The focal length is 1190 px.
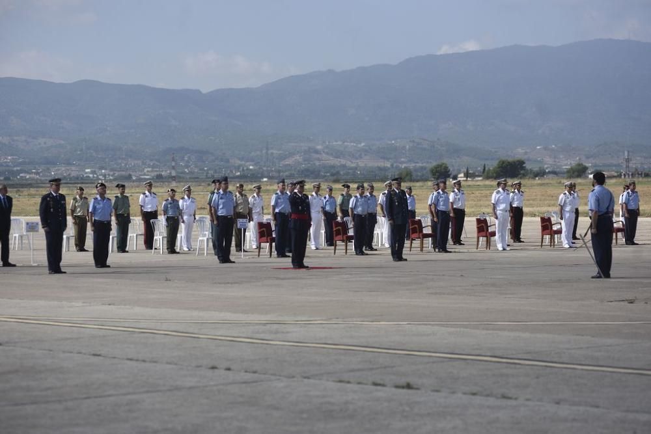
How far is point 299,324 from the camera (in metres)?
13.8

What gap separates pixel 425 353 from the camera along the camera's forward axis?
11.2 metres

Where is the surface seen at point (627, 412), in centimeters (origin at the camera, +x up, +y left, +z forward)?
(-137, -212, 831)

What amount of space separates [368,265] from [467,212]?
40755 mm

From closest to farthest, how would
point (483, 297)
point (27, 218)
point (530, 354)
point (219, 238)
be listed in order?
point (530, 354) < point (483, 297) < point (219, 238) < point (27, 218)

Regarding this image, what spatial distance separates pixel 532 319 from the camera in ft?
46.4

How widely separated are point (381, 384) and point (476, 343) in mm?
2618

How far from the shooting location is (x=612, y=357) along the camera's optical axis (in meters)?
11.0

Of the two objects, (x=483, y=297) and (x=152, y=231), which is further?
(x=152, y=231)

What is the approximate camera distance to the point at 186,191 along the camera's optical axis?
3319cm

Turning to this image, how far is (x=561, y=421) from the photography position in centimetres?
800

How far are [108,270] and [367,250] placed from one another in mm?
9846

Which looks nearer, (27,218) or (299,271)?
(299,271)

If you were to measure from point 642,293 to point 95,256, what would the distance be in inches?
470

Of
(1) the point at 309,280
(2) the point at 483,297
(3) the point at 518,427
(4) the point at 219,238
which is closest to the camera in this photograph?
(3) the point at 518,427

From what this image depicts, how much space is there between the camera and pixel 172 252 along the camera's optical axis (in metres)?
31.3

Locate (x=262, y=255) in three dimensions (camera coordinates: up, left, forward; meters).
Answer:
(-0.99, 1.62, 30.59)

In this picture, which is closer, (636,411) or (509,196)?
(636,411)

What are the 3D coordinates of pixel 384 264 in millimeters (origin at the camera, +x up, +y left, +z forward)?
(-1026, -1272, 25641)

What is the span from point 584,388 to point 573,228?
84.0 ft

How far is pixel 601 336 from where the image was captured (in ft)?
41.2

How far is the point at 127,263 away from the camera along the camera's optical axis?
87.9 feet

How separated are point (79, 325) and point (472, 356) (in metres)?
5.01
